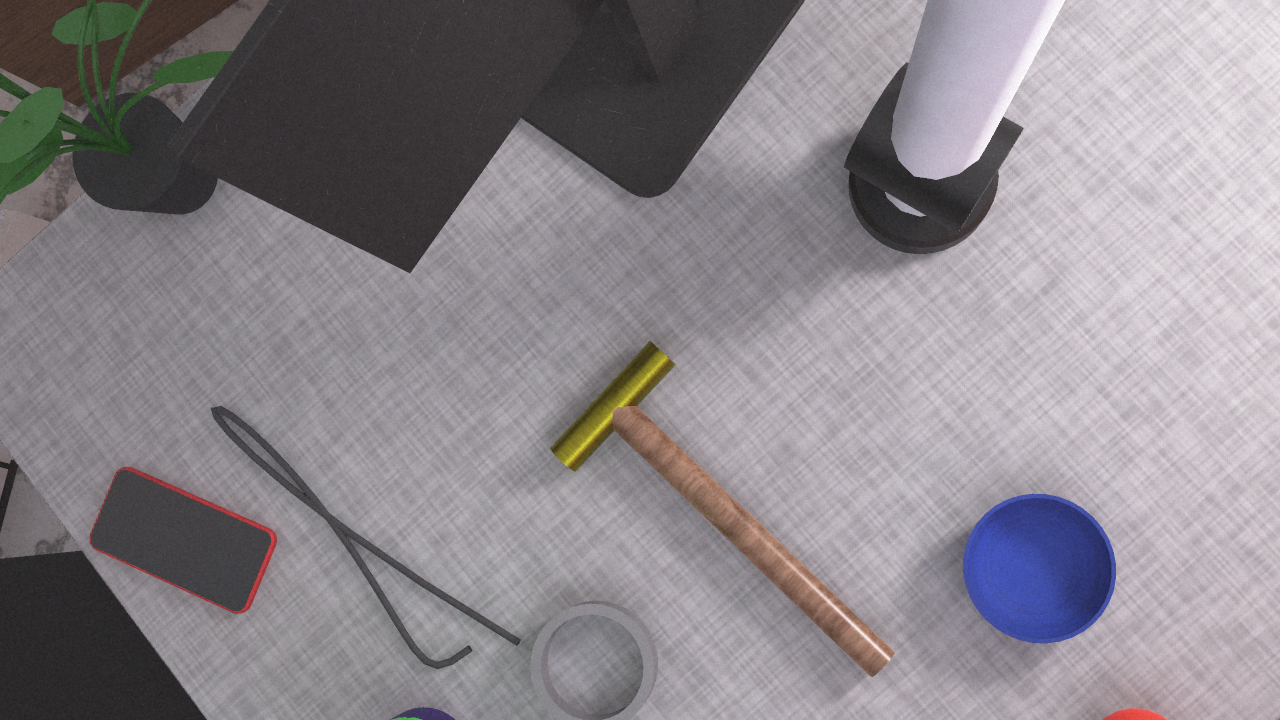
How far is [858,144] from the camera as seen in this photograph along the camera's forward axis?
0.816 m

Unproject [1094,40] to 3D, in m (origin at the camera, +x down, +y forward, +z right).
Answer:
(-0.236, 0.932, 0.336)

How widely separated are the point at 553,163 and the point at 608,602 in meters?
0.339

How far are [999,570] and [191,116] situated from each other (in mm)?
632

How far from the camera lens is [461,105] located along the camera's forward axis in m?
0.752

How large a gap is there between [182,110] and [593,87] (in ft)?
1.125

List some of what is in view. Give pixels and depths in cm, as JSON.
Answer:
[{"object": "phone", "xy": [183, 540], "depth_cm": 98.8}, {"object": "bowl", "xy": [1039, 568], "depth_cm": 90.0}]

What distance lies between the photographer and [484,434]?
97.0 centimetres

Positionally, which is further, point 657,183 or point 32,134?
point 657,183

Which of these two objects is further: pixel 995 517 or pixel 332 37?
pixel 995 517

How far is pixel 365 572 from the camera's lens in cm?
96.7

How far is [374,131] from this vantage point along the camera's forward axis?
2.225 ft

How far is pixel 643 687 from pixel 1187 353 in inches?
18.04

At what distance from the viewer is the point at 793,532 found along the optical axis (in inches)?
36.62

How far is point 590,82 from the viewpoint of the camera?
3.194 ft

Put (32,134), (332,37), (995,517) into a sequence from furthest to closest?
1. (995,517)
2. (32,134)
3. (332,37)

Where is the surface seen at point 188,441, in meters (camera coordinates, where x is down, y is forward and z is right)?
(0.065, 1.003, -0.359)

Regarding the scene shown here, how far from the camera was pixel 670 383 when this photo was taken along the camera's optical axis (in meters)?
0.953
